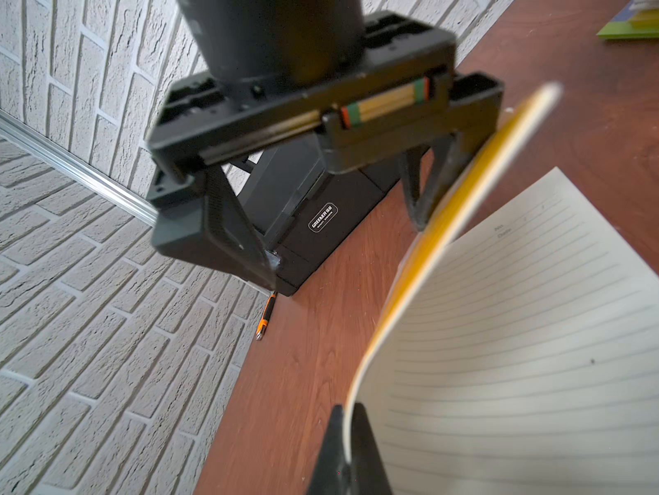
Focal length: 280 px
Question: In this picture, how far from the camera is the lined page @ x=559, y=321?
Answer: The lined page @ x=559, y=321 is at a depth of 5.1 in.

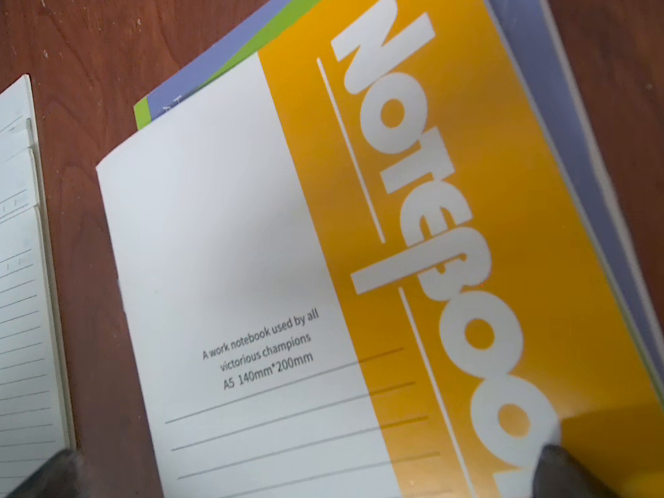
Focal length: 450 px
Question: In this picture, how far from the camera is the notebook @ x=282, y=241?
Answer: The notebook @ x=282, y=241 is at a depth of 5.5 in.

